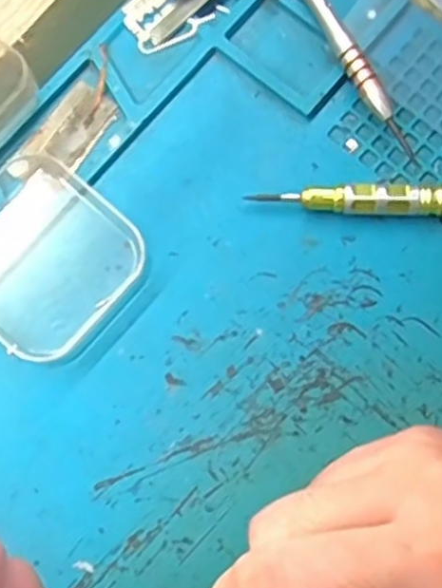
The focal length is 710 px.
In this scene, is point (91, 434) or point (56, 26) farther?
point (56, 26)

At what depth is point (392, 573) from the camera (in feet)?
0.505

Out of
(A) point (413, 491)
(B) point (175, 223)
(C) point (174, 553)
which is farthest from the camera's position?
(B) point (175, 223)

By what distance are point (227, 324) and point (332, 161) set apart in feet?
0.255

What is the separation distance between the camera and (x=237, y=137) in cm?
28.9

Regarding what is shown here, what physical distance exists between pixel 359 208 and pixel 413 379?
6.8 centimetres

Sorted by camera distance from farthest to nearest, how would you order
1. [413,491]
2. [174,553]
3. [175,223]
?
[175,223] > [174,553] > [413,491]

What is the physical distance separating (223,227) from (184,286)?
0.091ft

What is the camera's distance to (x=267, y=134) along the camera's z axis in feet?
0.951

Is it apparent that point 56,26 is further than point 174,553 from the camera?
Yes

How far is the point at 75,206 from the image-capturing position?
28.1 centimetres

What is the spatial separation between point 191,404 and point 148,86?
12.8cm

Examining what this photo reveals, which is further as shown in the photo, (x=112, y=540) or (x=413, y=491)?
(x=112, y=540)

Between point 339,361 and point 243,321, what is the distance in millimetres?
39

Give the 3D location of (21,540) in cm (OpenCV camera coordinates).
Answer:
(-7.1, 8.8, 25.4)

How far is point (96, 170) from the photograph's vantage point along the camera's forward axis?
282 millimetres

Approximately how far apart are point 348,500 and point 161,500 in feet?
0.338

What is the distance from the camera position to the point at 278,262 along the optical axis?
27.6cm

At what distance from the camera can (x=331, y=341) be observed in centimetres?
26.9

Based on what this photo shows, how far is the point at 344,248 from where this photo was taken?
0.910 ft

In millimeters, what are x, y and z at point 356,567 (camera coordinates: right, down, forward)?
(31, 61, 156)

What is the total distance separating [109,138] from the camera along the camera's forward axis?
28.7cm

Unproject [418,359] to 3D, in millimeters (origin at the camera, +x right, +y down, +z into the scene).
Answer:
(75, 25, 267)
